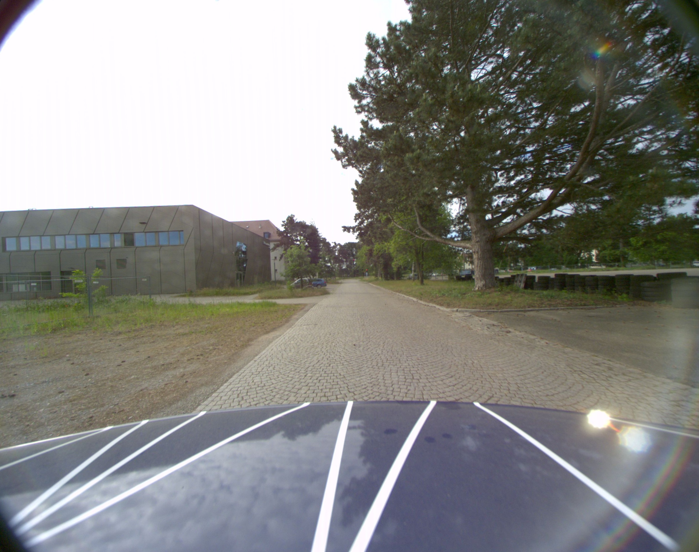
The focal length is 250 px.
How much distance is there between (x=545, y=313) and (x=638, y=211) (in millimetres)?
4254

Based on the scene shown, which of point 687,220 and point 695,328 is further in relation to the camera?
point 687,220

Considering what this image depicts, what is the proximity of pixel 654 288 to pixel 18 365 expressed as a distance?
19162 mm

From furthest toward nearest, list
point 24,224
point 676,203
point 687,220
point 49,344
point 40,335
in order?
point 24,224 > point 687,220 > point 40,335 > point 49,344 > point 676,203

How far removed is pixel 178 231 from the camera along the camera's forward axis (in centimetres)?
2750

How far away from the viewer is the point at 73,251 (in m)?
27.3

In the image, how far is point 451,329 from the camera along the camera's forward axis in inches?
291

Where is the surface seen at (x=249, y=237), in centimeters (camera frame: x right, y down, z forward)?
(-1760, -719, 4242)

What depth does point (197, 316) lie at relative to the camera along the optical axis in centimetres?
1063

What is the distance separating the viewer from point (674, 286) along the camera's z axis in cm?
872

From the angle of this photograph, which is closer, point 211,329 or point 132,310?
point 211,329

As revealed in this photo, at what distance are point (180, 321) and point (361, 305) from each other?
8.64m

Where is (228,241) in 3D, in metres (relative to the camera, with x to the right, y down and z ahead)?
(-17.46, -5.29, 35.02)

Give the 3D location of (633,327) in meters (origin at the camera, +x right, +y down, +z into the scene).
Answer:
(7.47, 1.29, 6.48)

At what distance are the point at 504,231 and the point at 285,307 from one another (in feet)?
39.6

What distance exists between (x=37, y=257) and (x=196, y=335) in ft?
119

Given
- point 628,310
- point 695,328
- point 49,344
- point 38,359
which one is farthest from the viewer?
point 628,310

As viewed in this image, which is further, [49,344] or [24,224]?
[24,224]

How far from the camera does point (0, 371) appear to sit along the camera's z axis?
195 inches

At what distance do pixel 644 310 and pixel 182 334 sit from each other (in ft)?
52.5

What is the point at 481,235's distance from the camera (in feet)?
40.5

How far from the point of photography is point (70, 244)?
28949 mm

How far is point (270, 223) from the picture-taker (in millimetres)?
73015
